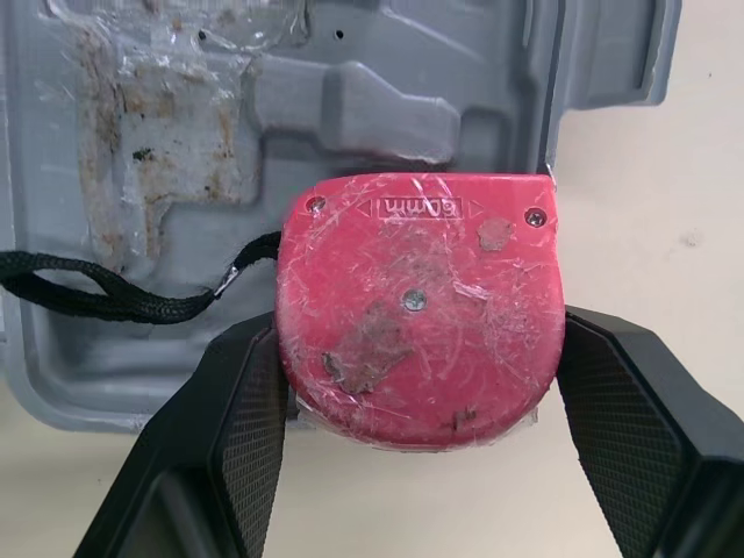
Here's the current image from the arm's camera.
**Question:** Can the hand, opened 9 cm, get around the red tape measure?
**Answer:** yes

